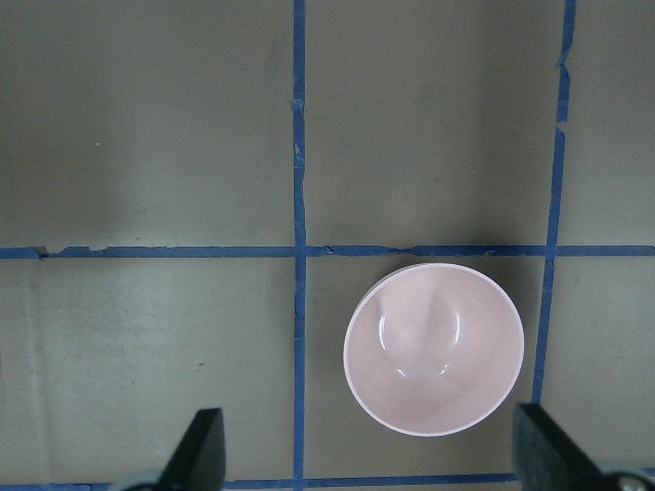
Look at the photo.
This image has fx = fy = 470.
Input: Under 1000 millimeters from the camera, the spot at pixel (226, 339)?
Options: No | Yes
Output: Yes
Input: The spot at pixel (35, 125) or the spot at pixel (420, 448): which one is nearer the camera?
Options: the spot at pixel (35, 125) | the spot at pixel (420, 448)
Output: the spot at pixel (35, 125)
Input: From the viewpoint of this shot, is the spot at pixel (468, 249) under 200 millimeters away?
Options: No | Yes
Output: No
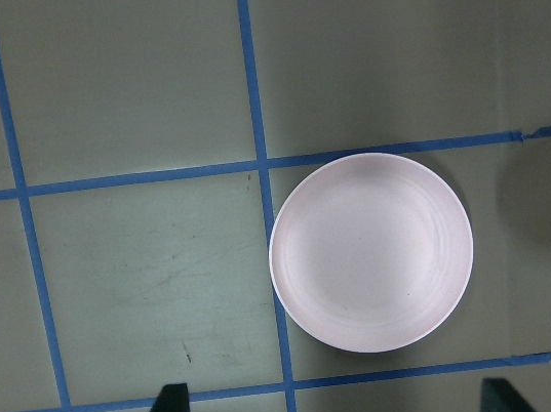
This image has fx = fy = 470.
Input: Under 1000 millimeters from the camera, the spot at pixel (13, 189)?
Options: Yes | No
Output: Yes
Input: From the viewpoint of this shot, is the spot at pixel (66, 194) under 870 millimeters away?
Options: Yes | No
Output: Yes
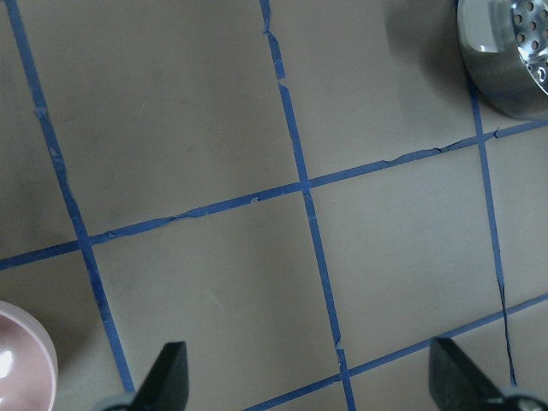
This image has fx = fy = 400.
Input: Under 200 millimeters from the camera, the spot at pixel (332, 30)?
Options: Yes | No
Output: No
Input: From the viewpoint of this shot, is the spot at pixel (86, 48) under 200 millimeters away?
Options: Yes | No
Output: No
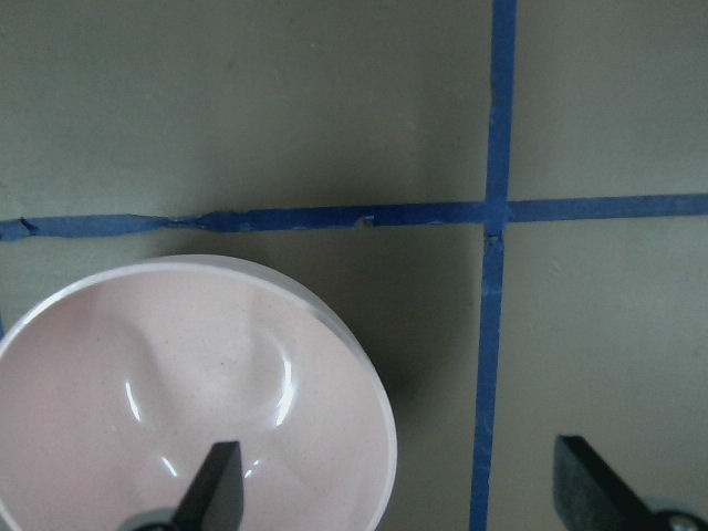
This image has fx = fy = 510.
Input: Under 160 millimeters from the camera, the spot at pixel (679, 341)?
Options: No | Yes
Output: No
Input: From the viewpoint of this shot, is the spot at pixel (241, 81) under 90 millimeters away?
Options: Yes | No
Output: No
